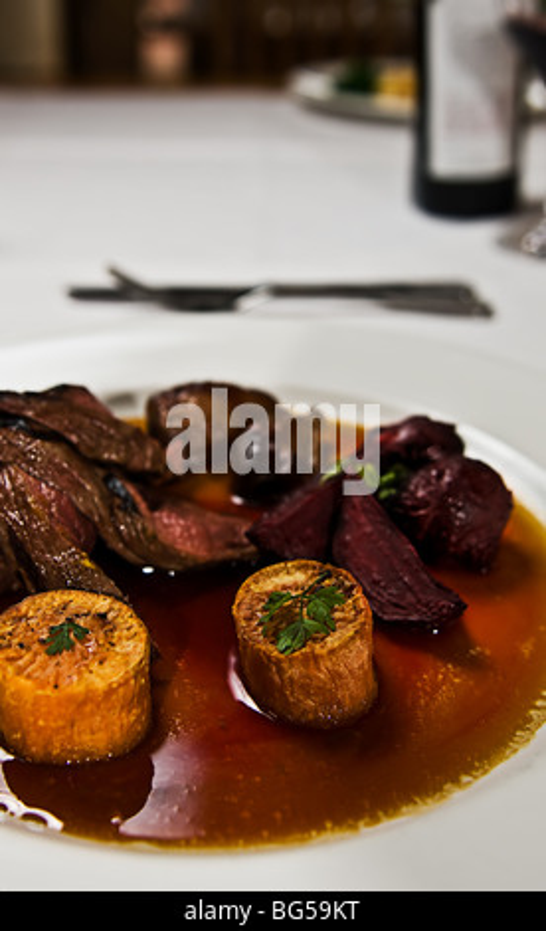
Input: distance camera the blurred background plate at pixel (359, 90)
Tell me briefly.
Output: It's about 1.4 metres away.
